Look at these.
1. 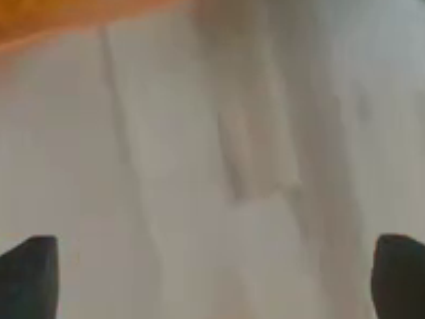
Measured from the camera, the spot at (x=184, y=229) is 26.2 cm away.
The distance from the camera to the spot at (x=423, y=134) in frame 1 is 38.1 cm.
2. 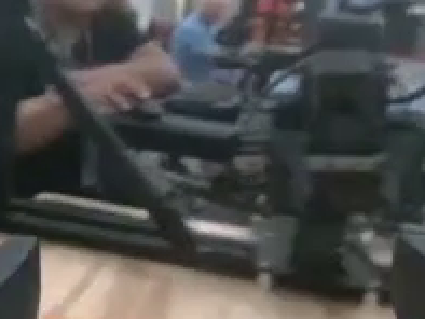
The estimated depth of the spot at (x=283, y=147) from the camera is 56.6 cm.
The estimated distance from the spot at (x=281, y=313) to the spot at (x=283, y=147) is 18.9 cm.
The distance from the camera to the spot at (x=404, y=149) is 54.1 cm.
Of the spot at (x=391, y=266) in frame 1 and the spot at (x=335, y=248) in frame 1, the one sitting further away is the spot at (x=335, y=248) in frame 1.
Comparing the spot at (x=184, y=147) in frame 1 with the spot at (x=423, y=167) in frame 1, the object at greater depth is the spot at (x=423, y=167) in frame 1.
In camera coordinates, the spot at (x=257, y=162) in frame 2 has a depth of 58.8 cm.
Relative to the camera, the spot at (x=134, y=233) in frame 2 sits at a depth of 78.1 cm.
